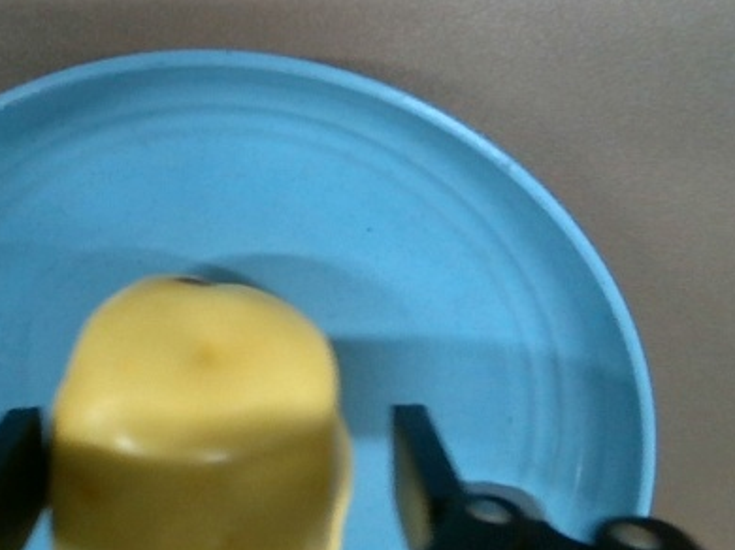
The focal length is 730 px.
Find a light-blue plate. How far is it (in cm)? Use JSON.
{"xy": [453, 272], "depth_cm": 16.3}
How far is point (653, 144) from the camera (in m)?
0.164
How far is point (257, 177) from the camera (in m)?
0.162
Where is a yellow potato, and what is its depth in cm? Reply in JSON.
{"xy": [198, 441], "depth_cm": 13.7}
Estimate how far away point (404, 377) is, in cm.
17.2
